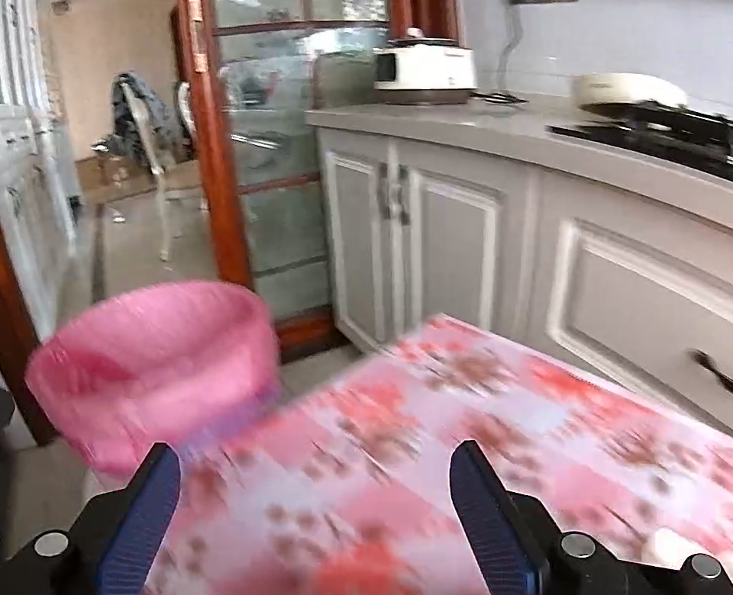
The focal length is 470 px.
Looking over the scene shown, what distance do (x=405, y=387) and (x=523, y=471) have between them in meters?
0.15

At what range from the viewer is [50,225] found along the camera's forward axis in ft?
7.00

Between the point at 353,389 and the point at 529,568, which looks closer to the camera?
the point at 529,568

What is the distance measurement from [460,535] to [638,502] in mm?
149

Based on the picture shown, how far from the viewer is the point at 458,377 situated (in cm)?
46.2

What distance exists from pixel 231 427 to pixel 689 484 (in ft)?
1.32

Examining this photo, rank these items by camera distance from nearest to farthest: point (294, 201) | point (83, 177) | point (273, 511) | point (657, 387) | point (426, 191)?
point (273, 511) → point (657, 387) → point (426, 191) → point (294, 201) → point (83, 177)

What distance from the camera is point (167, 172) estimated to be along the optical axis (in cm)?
250.3

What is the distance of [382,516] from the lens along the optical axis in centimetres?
31.5

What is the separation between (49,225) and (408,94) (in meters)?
2.07

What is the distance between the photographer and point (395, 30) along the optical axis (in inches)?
54.72

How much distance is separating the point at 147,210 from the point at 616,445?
3.97 m

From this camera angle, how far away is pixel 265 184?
1.42 metres

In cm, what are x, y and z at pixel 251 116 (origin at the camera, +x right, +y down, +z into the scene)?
(-33.2, -55.0, 131.6)

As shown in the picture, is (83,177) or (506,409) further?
(83,177)

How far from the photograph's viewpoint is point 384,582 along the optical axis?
0.868ft

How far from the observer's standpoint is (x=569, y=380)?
44.7 cm

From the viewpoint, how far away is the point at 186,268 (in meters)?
2.38

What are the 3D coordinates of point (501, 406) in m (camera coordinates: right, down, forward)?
(0.127, 0.099, 0.418)

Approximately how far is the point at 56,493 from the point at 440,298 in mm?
1116

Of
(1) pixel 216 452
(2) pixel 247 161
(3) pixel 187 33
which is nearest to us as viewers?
(1) pixel 216 452

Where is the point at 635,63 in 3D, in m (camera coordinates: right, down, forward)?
(0.667, -0.576, 0.911)

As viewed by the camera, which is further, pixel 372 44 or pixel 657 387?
pixel 372 44
